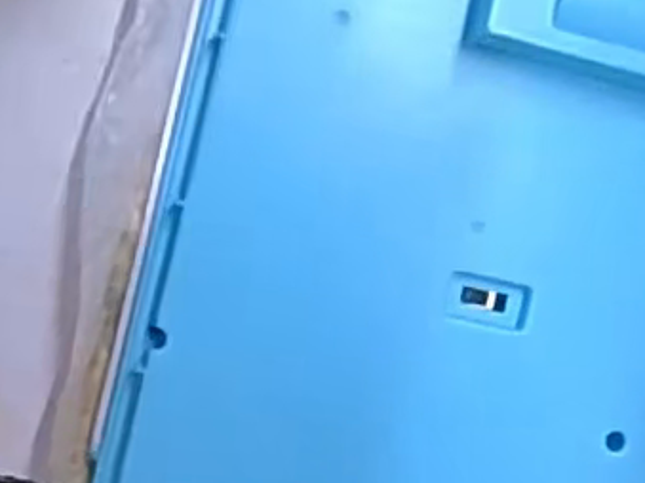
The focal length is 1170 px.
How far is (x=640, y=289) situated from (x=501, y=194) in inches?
1.46

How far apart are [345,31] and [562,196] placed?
0.057 m

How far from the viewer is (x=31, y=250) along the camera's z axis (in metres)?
0.296

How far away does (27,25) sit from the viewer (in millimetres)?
288

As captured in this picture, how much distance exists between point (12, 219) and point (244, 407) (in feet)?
0.293

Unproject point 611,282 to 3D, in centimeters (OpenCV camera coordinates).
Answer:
(6.2, 0.9, 24.5)

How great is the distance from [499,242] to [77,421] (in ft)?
0.325

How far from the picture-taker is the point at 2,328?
11.68 inches

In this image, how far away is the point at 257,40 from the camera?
237 mm

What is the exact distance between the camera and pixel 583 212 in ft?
0.799

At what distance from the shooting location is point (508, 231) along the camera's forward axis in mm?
243

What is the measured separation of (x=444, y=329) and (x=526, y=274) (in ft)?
0.068

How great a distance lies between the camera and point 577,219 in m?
0.244

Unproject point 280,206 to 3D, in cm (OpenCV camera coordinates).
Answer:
(-0.8, -0.7, 23.8)

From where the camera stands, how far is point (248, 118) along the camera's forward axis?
23.7 centimetres

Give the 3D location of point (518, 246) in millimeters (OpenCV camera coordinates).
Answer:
(41, 1, 244)

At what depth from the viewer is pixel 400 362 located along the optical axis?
244 mm

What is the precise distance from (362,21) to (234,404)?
8.1 centimetres
